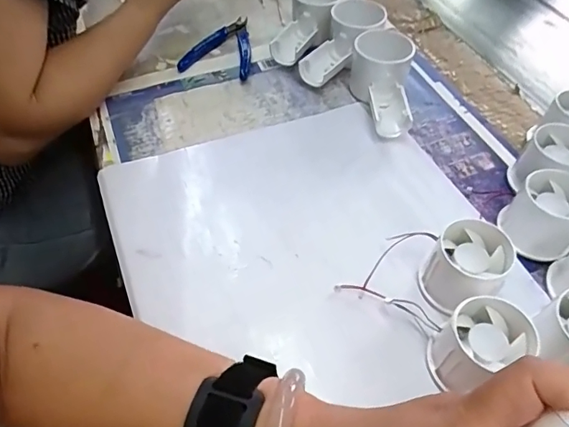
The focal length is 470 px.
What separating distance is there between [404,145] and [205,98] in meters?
0.214

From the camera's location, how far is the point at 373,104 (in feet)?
1.556

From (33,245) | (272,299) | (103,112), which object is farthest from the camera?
(33,245)

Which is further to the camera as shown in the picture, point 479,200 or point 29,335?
point 479,200

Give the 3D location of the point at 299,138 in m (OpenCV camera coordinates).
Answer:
(0.014, -0.072, 0.455)

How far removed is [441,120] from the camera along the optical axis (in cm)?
48.4

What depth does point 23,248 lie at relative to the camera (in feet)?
1.899

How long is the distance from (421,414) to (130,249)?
0.256 m

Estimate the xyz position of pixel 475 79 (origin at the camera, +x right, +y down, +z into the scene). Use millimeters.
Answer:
(213, -149, 526)

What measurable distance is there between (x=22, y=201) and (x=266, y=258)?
0.368 m

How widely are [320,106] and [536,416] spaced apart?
0.365 metres

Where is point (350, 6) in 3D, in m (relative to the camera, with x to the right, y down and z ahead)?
(0.072, -0.228, 0.520)

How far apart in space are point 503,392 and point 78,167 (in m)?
0.580

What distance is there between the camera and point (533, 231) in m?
0.364

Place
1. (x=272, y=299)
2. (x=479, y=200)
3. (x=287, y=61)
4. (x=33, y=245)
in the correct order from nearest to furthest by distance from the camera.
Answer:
(x=272, y=299), (x=479, y=200), (x=287, y=61), (x=33, y=245)

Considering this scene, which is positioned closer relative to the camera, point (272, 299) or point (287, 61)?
point (272, 299)

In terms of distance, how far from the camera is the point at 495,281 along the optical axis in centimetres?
31.6

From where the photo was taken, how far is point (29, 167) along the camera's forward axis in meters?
0.591

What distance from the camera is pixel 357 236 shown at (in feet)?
1.233

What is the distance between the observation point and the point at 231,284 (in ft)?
1.205

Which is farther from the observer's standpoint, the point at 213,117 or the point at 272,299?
the point at 213,117

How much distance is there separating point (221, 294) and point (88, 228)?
12.83 inches

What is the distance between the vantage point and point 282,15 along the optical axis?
608 mm
